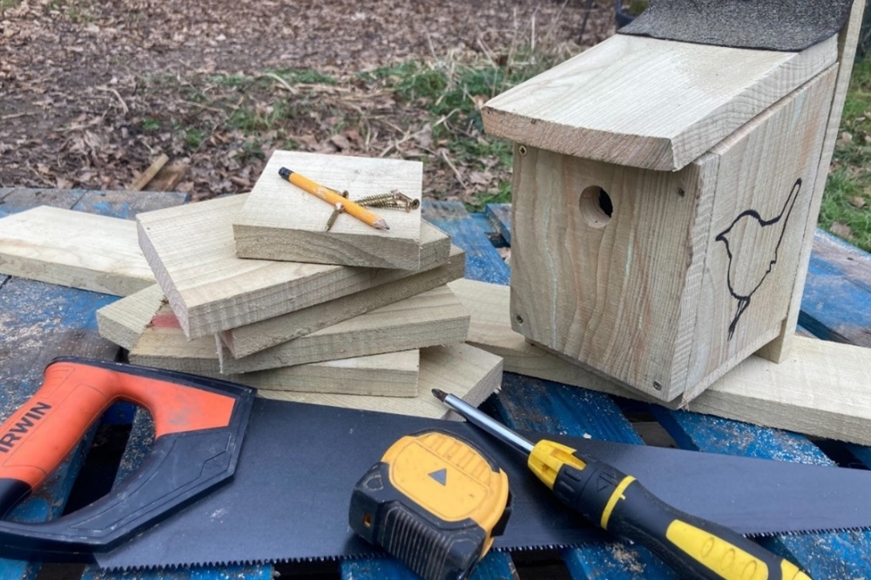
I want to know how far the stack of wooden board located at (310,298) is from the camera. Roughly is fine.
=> ~80 centimetres
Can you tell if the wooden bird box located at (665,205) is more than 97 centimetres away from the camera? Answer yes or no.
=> No
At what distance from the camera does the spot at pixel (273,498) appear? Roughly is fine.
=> ~73 centimetres
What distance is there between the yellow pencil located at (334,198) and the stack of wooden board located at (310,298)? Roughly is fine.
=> ~9 centimetres
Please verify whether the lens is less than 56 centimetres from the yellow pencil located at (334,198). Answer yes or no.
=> No
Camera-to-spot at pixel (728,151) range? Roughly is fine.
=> ~75 centimetres
